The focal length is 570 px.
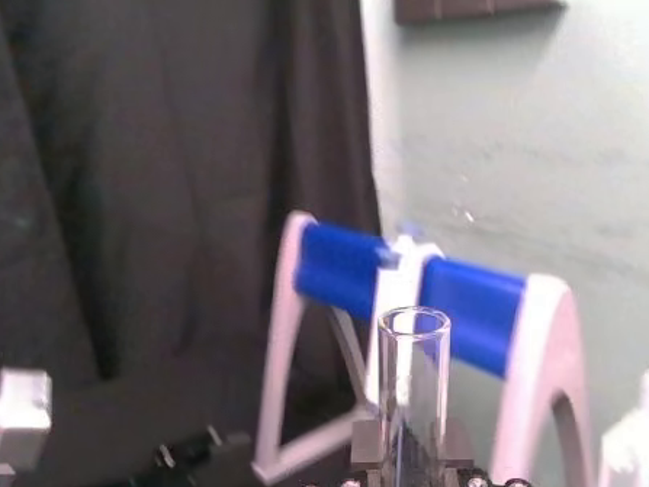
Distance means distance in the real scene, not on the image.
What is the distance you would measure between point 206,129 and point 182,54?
105 millimetres

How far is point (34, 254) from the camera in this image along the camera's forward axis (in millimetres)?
734

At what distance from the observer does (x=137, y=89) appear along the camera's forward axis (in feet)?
2.528

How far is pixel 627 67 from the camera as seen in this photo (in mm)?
637

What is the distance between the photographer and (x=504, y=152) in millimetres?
799

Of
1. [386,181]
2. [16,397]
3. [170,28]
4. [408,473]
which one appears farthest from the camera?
[386,181]

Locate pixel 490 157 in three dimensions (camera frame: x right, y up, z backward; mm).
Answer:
(241, 125, -818)

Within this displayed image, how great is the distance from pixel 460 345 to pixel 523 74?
0.478 m

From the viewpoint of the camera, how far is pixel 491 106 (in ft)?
2.599

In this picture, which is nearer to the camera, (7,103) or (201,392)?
(7,103)

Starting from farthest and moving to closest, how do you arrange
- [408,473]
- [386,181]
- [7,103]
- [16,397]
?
1. [386,181]
2. [7,103]
3. [16,397]
4. [408,473]

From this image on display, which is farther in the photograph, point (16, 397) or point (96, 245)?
point (96, 245)

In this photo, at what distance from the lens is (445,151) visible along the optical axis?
880 millimetres

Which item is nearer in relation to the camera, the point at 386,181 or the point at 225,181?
the point at 225,181

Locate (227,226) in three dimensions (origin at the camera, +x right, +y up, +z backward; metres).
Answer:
(-0.147, 0.025, -0.887)

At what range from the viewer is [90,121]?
75.2 centimetres

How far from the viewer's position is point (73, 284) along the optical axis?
30.37 inches

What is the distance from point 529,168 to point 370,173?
0.894 ft

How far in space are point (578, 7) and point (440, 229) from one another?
0.391m

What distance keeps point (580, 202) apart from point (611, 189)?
0.048 meters

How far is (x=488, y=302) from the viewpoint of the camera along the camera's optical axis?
1.266 feet

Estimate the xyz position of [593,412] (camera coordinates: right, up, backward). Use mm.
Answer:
(403, -254, -821)

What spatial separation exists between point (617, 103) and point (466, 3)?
0.234 m
